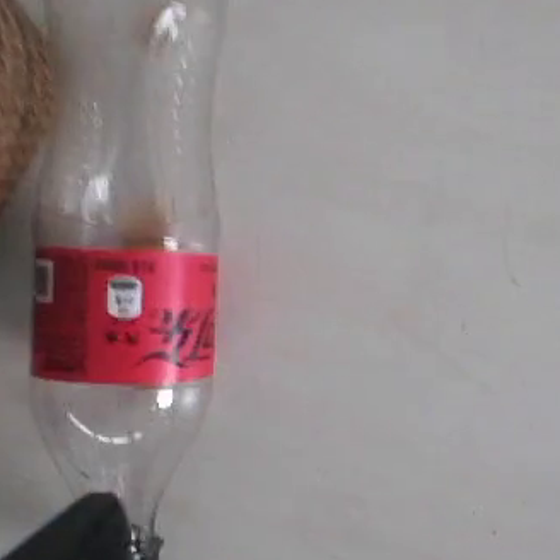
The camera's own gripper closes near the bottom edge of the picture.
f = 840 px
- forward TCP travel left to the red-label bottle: 16.0 cm.
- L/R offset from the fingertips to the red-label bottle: Left: 8.3 cm.
